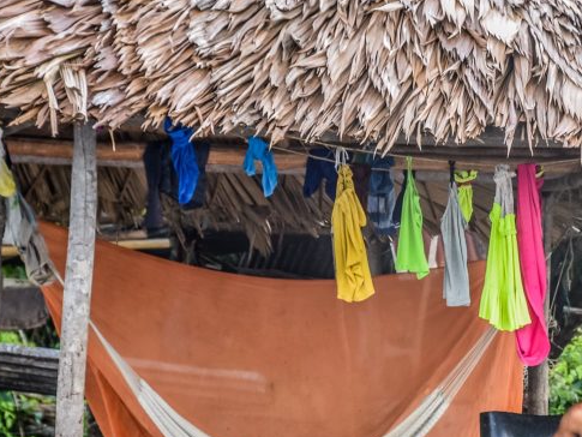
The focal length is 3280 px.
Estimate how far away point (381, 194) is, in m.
15.789
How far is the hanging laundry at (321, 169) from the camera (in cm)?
1626.6
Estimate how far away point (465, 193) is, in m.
16.219
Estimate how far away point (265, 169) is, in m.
15.102
